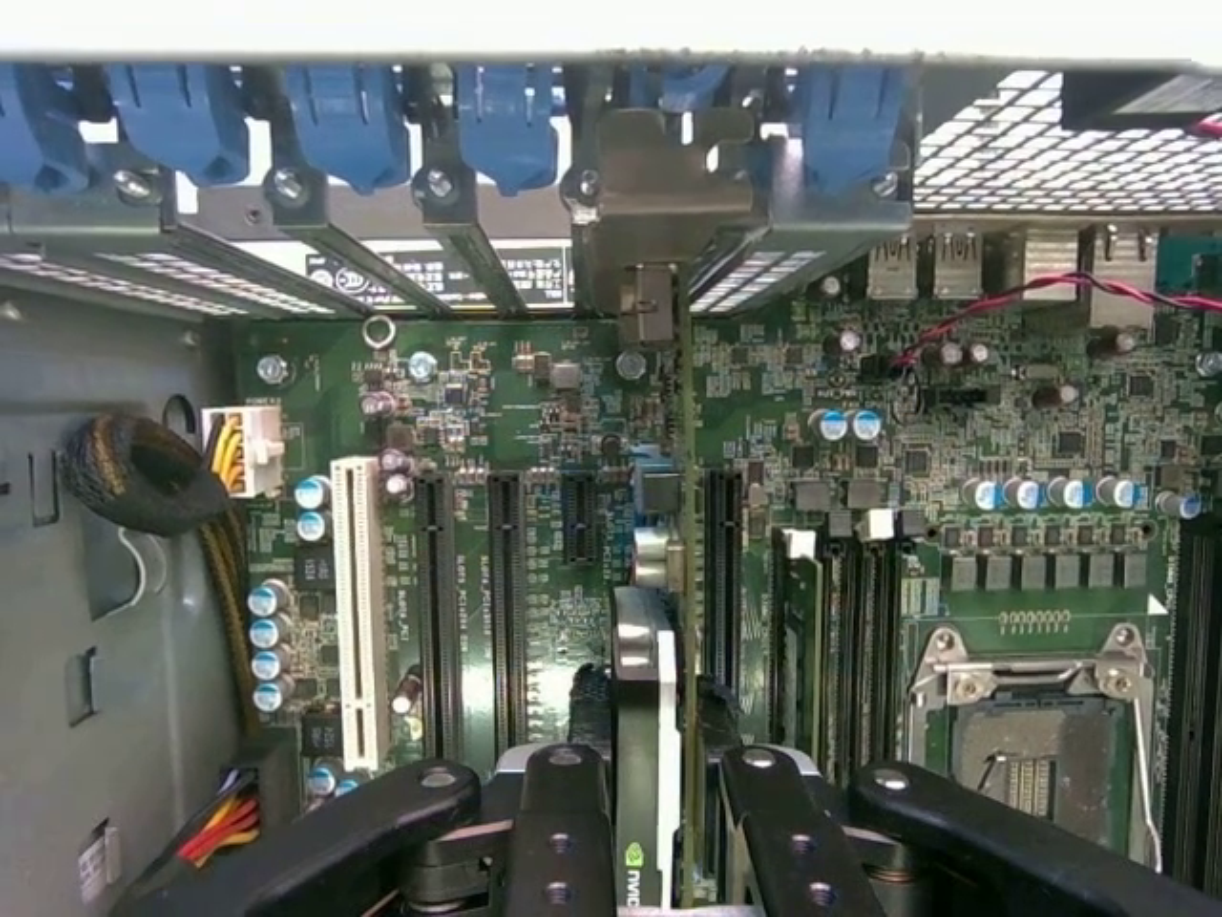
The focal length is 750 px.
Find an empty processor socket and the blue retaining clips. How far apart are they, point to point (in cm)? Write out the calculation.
Empty processor socket: pixel (1032, 746), depth ~ 22.5 cm
Blue retaining clips: pixel (506, 115), depth ~ 8.9 cm
Offset across the image ~ 18.9 cm
Depth offset = 22.5 - 8.9 = 13.6 cm
Straight-line distance = sqrt(offset across the image**2 + depth offset**2) = sqrt(18.9**2 + 13.6**2) = 23.3 cm
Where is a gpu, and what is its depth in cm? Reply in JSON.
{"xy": [646, 669], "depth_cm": 13.1}
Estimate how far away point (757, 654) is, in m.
0.220
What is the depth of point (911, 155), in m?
0.102
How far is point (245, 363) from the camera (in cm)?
20.9
